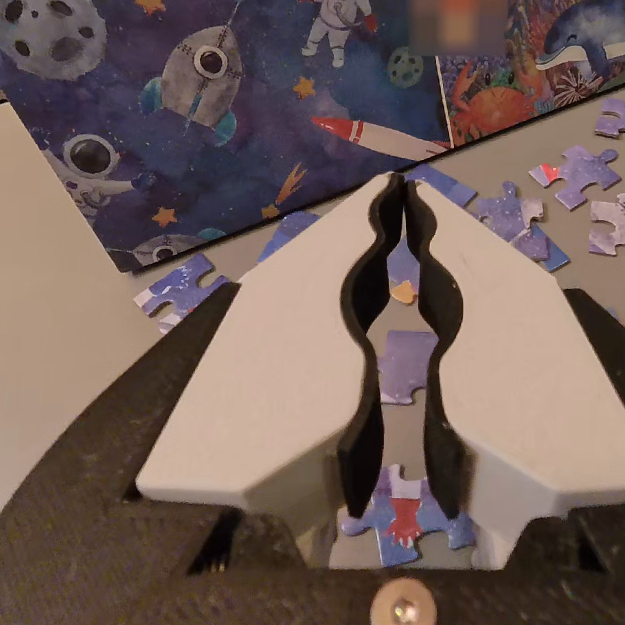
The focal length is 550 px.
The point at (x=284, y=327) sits 3.6 in from the camera.
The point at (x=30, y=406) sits 8.8 in from the camera.
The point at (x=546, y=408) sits 2.8 in from the camera.
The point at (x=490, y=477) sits 2.7 in from the camera.
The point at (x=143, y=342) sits 8.9 in from the camera.
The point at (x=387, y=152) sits 9.2 in from the camera.
